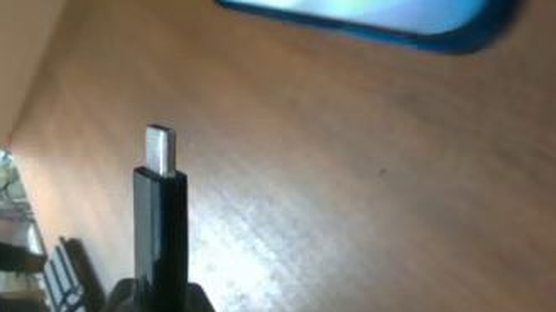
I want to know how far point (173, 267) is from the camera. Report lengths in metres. From the viewpoint of this photo, point (173, 267) is 0.086 metres away.
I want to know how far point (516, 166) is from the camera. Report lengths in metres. From the viewpoint of this photo, point (516, 166) is 0.302 metres away.
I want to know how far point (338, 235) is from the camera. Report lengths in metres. From the viewpoint of this photo, point (338, 235) is 0.367 metres away.
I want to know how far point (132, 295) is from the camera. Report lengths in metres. From the viewpoint of this photo, point (132, 295) is 0.084 metres away.
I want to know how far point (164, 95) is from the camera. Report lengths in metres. From the viewpoint of this photo, point (164, 95) is 0.545 metres away.
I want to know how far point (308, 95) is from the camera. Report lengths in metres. From the viewpoint of this photo, point (308, 95) is 0.409 metres away.
